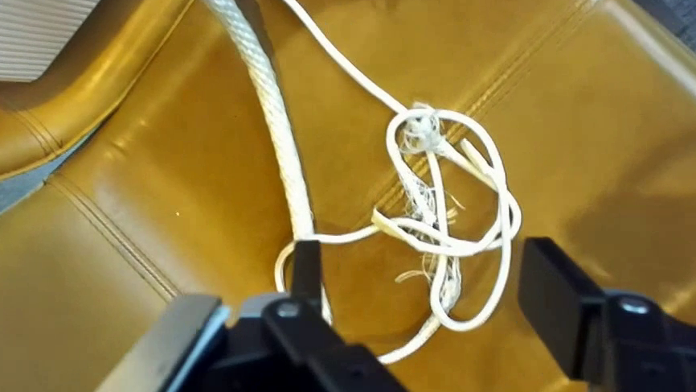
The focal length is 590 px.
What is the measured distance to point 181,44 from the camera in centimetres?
47.1

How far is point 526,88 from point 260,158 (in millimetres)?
209

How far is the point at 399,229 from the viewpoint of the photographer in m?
0.458

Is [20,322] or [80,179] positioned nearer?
[20,322]

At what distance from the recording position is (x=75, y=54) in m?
0.472

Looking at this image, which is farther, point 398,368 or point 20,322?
point 398,368

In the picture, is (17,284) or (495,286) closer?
(17,284)

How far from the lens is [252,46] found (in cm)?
45.0

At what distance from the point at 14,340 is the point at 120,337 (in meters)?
0.078

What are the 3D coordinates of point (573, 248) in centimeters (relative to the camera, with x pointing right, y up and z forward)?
(16.7, -3.9, 44.3)

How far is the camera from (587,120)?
17.08 inches

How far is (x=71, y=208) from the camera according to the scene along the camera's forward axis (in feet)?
1.516

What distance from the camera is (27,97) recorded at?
46.5 centimetres

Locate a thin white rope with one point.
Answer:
[422,130]

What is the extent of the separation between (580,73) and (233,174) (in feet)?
0.896

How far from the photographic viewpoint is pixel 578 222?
441mm

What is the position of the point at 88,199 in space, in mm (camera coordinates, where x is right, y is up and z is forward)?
(-212, -3, 473)

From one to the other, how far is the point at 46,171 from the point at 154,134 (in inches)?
3.59
